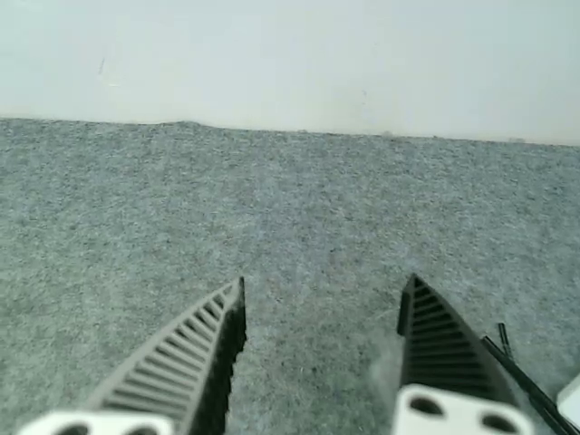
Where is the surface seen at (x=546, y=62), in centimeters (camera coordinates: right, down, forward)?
(20.9, -12.7, 33.2)

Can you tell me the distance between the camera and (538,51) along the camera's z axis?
1.067 feet

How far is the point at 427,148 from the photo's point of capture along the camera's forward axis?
0.369 meters

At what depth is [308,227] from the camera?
30.1 cm

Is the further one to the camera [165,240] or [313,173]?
[313,173]

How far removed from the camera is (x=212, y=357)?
0.092 m

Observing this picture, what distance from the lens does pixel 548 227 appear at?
1.022 ft

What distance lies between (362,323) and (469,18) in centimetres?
24.0

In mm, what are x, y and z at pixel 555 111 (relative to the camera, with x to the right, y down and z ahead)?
(239, -95, 367)

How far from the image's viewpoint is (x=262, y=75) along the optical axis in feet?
1.136

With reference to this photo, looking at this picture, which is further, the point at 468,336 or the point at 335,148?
the point at 335,148

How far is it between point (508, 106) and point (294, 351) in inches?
11.39

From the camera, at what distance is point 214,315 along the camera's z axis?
105mm

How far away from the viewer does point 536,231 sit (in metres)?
0.307

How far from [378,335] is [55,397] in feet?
0.589

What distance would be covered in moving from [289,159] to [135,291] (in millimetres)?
167

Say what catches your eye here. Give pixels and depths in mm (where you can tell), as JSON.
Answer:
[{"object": "pale wall", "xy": [290, 54], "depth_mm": 332}, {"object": "black cord", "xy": [530, 385]}]

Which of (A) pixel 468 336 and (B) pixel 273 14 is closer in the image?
(A) pixel 468 336
